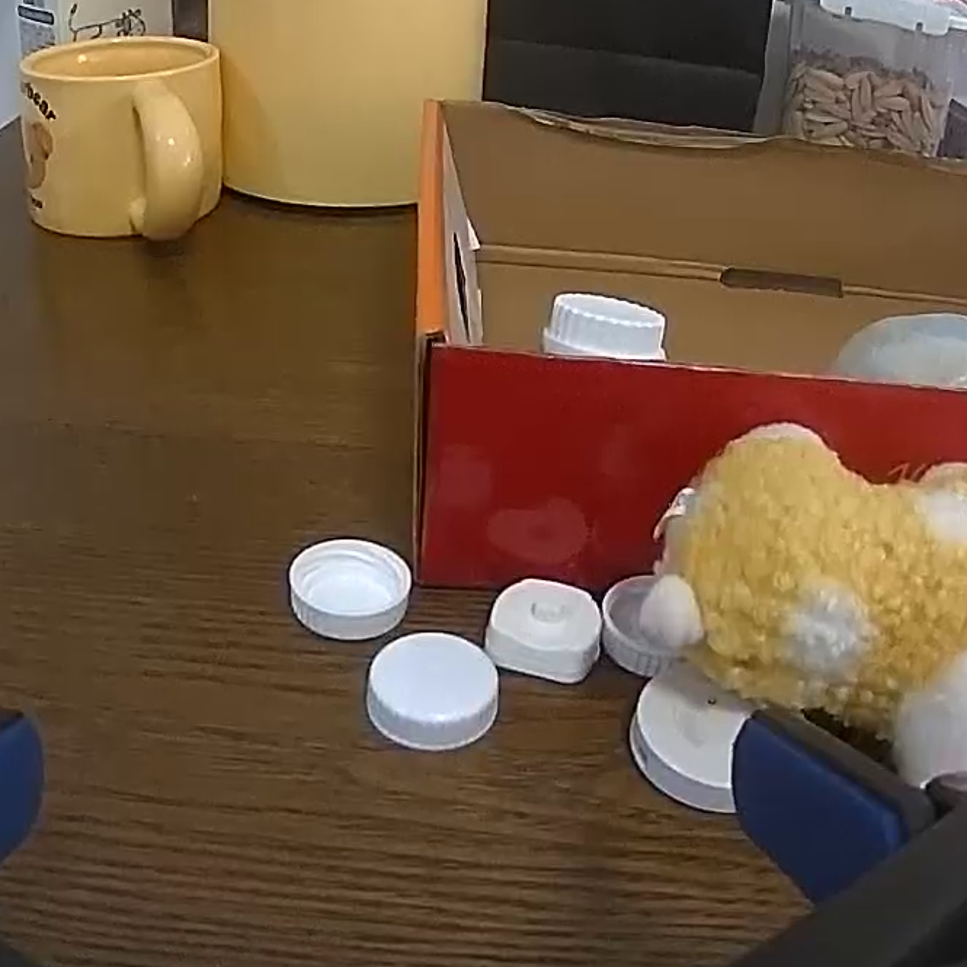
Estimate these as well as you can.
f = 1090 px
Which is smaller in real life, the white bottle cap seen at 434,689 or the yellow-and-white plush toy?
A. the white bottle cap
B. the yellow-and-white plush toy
A.
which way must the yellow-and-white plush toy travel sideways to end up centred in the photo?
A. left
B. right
A.
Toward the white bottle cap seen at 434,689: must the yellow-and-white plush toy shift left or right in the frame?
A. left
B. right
A.
